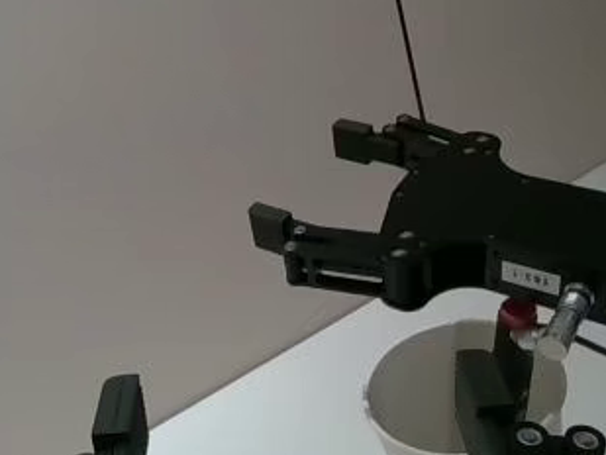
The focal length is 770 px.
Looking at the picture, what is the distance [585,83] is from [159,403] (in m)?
0.514

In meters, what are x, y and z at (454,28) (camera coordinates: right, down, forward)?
(0.131, -0.174, 0.665)

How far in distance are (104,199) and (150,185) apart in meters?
0.035

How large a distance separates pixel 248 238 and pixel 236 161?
67mm

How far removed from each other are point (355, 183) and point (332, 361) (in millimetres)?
157

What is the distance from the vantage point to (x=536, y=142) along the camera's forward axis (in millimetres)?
770

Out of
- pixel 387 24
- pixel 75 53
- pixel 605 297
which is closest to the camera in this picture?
pixel 605 297

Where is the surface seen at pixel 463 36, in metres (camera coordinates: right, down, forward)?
(0.141, -0.169, 0.674)

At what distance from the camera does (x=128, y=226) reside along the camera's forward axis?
1.837 feet

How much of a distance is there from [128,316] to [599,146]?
1.725 ft

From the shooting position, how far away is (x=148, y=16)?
0.513 meters

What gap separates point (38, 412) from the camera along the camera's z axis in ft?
1.879

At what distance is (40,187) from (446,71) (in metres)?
0.362

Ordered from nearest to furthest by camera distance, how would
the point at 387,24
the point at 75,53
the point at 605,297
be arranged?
the point at 605,297, the point at 75,53, the point at 387,24

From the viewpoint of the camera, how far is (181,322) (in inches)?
24.14

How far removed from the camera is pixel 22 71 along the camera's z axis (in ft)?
1.574

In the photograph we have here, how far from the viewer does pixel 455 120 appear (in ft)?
2.304

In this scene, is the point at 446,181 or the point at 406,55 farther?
the point at 406,55

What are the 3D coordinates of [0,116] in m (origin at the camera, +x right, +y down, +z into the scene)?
(-0.195, -0.071, 0.483)

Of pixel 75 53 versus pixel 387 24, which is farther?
pixel 387 24

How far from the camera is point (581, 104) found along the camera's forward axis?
788 mm

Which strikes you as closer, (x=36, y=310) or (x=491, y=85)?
(x=36, y=310)

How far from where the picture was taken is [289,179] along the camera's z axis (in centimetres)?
62.4
